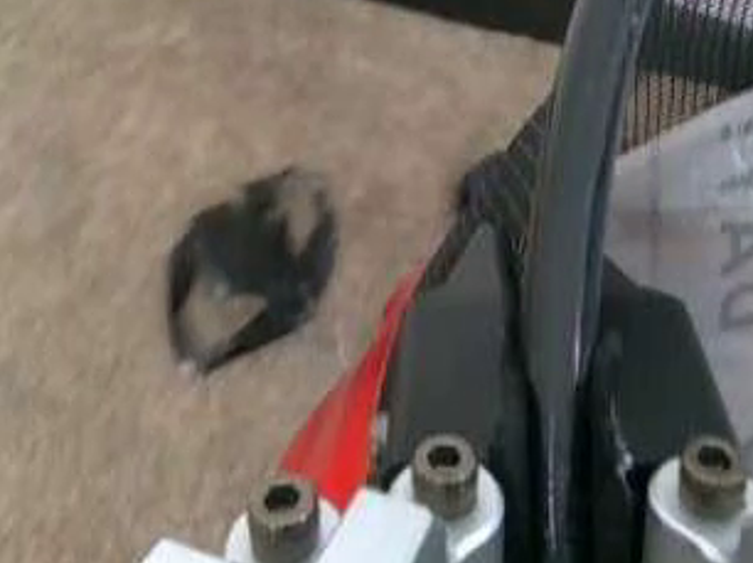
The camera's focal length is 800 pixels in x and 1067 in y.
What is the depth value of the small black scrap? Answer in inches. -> 15.7 inches
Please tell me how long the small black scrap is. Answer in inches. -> 3.5 inches
